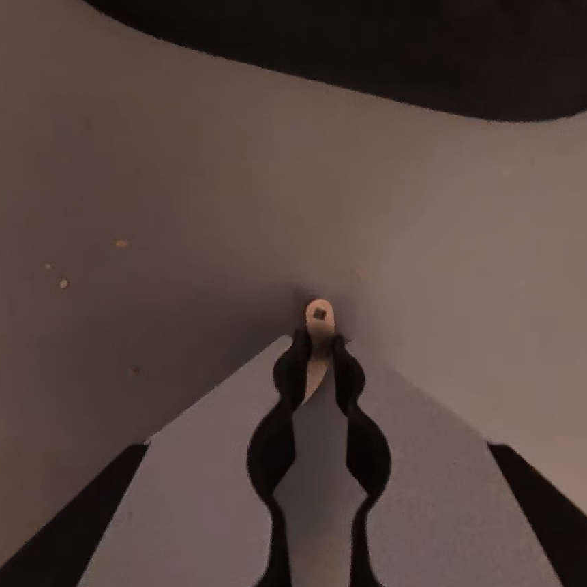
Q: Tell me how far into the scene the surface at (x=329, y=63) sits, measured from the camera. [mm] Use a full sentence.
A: The range from the camera to the surface at (x=329, y=63) is 158 mm.
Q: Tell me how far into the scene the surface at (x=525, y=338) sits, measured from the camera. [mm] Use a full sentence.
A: The range from the camera to the surface at (x=525, y=338) is 155 mm.
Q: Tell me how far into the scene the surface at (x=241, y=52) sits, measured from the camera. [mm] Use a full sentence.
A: The range from the camera to the surface at (x=241, y=52) is 161 mm.
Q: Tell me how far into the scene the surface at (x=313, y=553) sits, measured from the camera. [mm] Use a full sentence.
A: The range from the camera to the surface at (x=313, y=553) is 146 mm.
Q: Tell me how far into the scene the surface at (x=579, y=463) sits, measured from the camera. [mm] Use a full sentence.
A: The range from the camera to the surface at (x=579, y=463) is 150 mm.
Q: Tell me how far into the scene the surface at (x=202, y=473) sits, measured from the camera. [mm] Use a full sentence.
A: The range from the camera to the surface at (x=202, y=473) is 87 mm.
